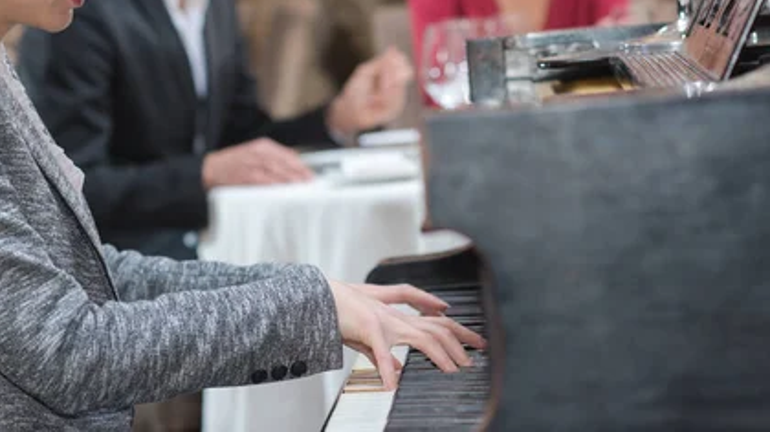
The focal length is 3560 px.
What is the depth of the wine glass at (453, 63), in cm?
437.8
